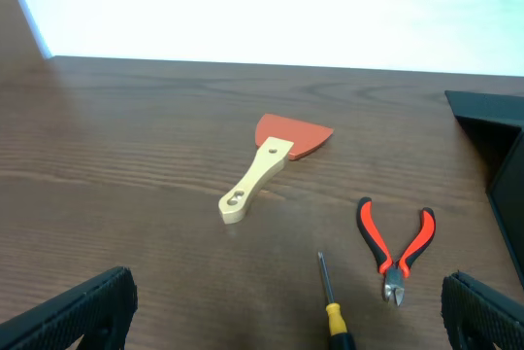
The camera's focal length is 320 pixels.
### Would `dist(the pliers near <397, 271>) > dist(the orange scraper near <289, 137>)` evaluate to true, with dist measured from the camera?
No.

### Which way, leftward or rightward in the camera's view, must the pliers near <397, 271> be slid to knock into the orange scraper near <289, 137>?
Leftward.

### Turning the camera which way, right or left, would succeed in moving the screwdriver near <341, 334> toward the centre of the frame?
Right.

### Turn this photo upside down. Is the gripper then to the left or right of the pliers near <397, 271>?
Right.

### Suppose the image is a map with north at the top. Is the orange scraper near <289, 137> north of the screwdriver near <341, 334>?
Yes.

